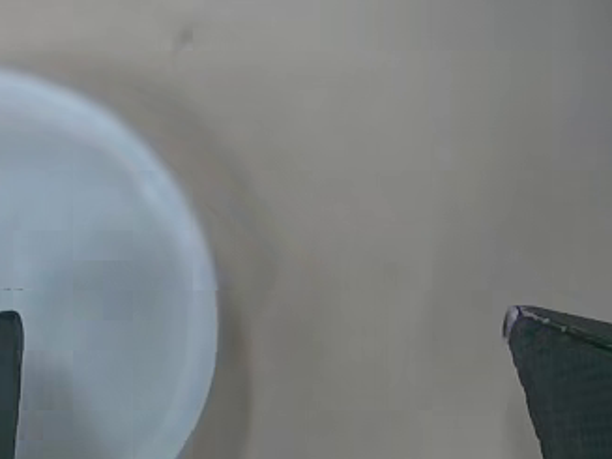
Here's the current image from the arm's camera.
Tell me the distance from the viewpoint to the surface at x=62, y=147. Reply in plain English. From the viewpoint of this photo, the surface at x=62, y=147 is 10.8 cm away.
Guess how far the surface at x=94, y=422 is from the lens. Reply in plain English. The distance from the camera to the surface at x=94, y=422 is 10.4 cm.
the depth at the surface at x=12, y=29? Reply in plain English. The surface at x=12, y=29 is at a depth of 11.0 cm.
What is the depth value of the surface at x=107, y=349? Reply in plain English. The surface at x=107, y=349 sits 10.6 cm from the camera.
